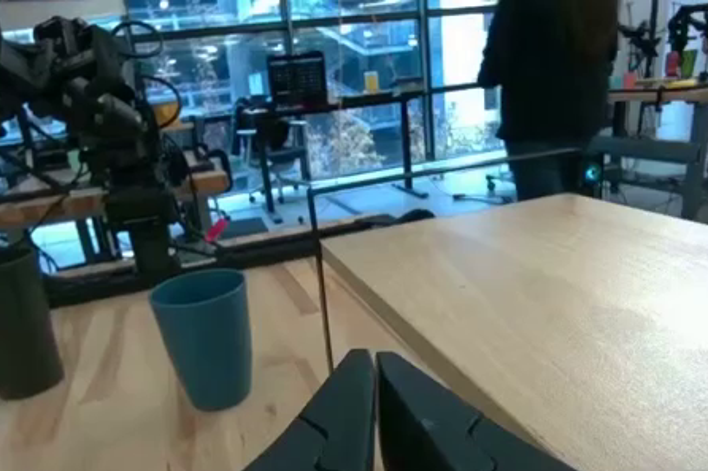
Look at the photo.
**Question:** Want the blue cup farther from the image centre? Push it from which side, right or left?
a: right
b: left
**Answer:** a

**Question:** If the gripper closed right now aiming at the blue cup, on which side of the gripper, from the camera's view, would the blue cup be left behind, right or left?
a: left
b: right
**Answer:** a

